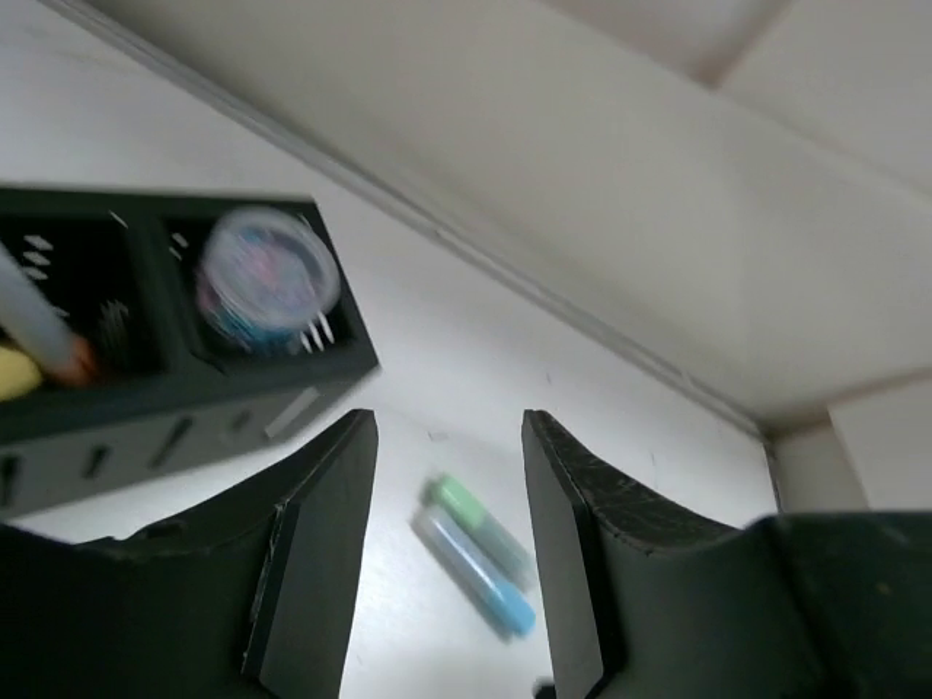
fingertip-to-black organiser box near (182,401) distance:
5 in
